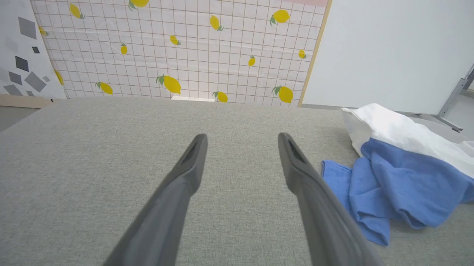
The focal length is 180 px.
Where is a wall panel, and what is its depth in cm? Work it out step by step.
Location: (167, 55)
Edge pixels: (47, 53), (316, 53)
Apparent size = 316 - 47 = 269 px
Real size ≈ 126.3 cm
Depth = focal length * real size / apparent size = 180 * 126.3 / 269 = 84.5 cm
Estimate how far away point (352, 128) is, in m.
0.31
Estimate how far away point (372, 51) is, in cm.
100.5
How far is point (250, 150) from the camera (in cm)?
28.2
